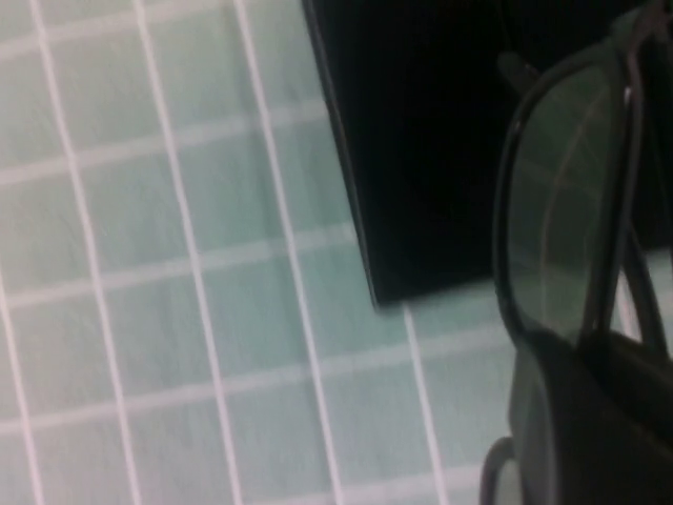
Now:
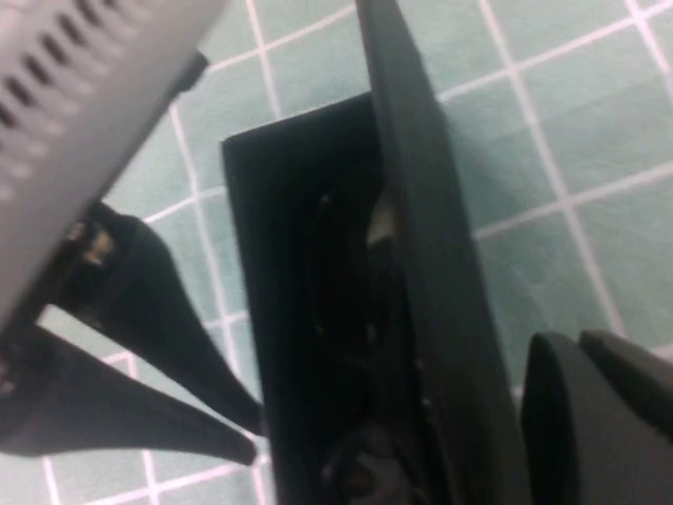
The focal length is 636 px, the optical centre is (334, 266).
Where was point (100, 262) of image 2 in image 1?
out of view
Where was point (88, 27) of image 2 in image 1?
out of view
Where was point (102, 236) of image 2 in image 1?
out of view
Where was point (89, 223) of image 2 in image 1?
out of view
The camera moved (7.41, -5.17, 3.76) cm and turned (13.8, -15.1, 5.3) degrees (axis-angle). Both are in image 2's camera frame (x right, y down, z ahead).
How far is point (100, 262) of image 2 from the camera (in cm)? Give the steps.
Same point in image 1: out of view, so can't triangulate
Estimated depth ≈ 15.4 cm
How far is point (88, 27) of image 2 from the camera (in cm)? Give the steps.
Same point in image 1: out of view, so can't triangulate
Estimated depth ≈ 10.0 cm
